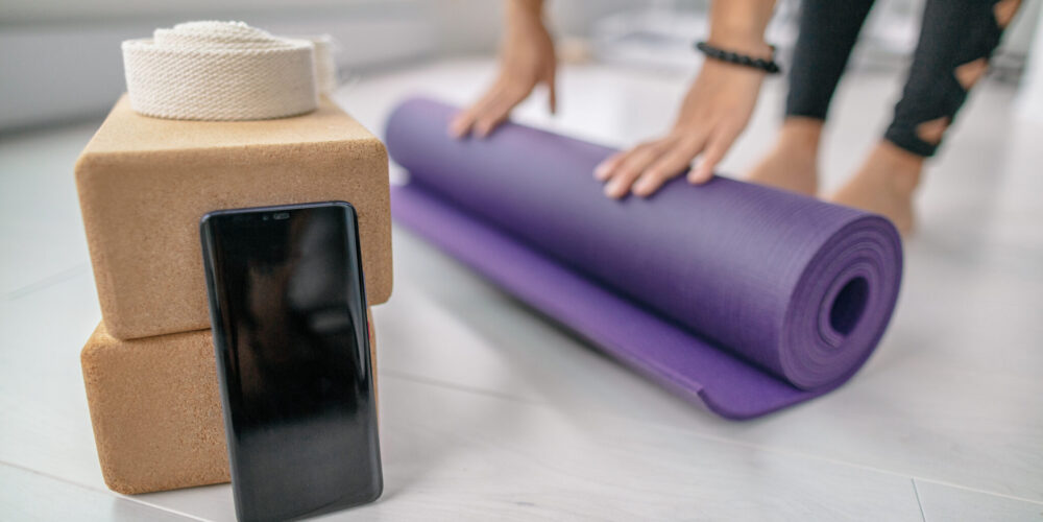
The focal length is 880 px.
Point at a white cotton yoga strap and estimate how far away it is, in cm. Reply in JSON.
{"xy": [223, 72], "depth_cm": 50.0}
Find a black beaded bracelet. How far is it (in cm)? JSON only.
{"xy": [740, 57], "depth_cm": 70.6}
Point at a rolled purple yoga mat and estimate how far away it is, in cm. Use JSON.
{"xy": [657, 262], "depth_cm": 65.8}
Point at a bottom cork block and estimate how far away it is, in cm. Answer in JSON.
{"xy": [158, 409], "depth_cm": 48.7}
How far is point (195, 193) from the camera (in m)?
0.45
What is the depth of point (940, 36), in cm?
80.5
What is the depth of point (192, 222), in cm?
45.8
